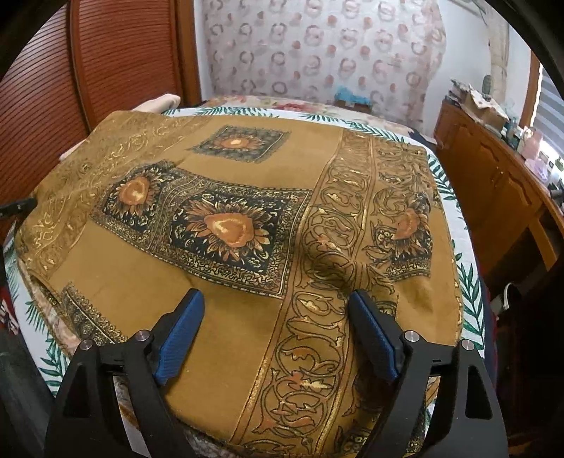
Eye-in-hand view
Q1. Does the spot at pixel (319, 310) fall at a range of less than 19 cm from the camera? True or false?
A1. True.

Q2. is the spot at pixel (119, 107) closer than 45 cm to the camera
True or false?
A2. False.

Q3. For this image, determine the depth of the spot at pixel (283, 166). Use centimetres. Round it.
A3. Roughly 18 cm.

